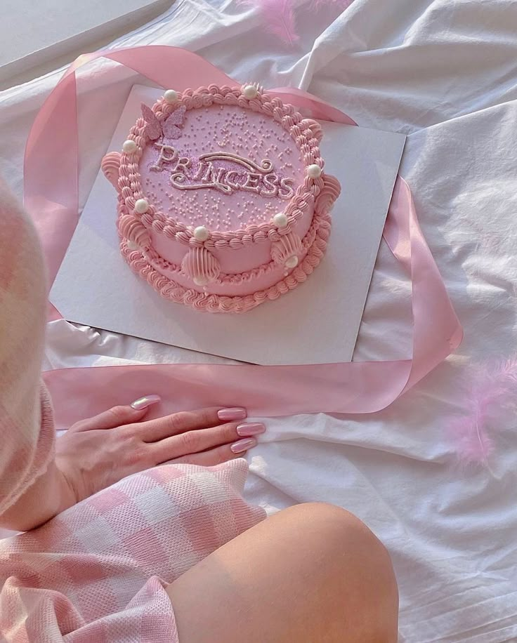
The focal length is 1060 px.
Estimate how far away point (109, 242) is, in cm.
92.2
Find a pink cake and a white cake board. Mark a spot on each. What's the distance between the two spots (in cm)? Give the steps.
Pink cake: pixel (222, 196), depth ≈ 84.5 cm
White cake board: pixel (267, 323), depth ≈ 88.9 cm
Offset across the image ≈ 10.7 cm
Depth offset = 88.9 − 84.5 = 4.4 cm
Straight-line distance = √(offset across the image² + depth offset²) = √(10.7² + 4.4²) = 11.6 cm
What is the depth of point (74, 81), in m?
0.956
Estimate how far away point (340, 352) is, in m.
0.876
